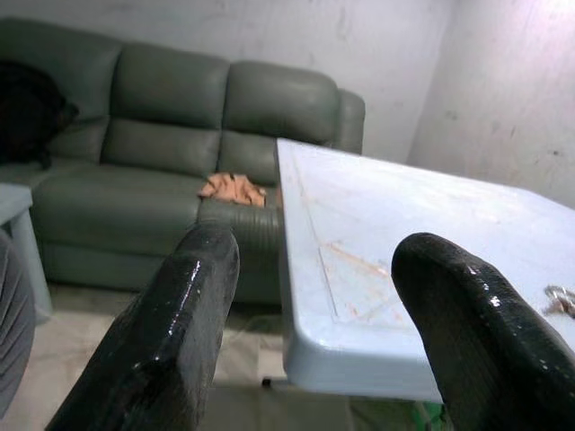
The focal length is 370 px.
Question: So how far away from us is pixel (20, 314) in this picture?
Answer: 322 millimetres

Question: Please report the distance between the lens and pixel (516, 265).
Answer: 472 millimetres

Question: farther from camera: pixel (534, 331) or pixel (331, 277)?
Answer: pixel (331, 277)

